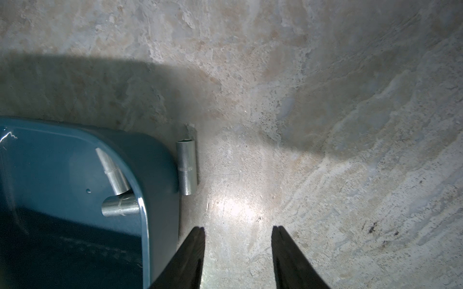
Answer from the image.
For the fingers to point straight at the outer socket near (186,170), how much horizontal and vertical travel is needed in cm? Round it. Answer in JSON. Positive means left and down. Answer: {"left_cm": 4, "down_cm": 0}
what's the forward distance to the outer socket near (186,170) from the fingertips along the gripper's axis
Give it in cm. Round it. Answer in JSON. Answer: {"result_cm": 5}
